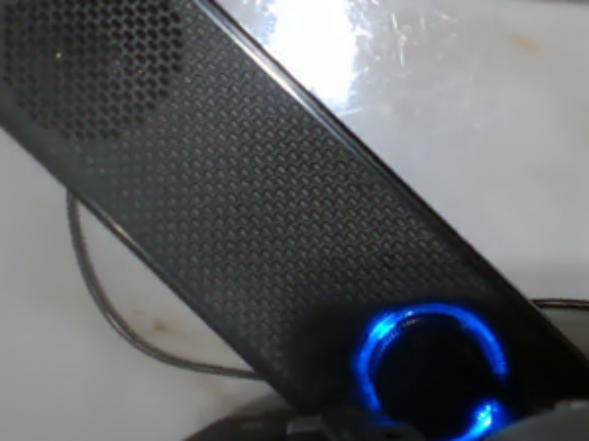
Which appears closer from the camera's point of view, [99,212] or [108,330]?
[99,212]

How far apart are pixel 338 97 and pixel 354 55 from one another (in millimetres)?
13

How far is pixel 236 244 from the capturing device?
220 millimetres

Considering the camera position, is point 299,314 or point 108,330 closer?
point 299,314

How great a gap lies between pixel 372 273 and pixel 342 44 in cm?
8.6

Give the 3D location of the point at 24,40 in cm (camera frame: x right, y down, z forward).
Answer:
(-6.6, -4.4, 21.6)

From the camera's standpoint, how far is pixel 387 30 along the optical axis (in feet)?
0.887

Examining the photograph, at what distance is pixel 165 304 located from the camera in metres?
0.278

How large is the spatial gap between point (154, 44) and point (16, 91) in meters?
0.036

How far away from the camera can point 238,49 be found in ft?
0.706

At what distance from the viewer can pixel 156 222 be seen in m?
0.219

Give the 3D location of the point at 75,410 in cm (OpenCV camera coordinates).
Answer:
(-6.9, 6.0, 28.2)

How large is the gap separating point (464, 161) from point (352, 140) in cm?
6.6

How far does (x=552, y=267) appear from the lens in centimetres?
27.3

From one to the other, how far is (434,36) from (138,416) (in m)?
0.150

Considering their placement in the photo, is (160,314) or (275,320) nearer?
(275,320)

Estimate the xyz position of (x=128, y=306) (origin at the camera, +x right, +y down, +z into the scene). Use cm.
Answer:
(-5.2, 2.7, 27.9)

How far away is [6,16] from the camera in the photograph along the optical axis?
21.6 cm

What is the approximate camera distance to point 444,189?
0.273 meters

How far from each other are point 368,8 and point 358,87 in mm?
24

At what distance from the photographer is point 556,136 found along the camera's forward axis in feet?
0.888
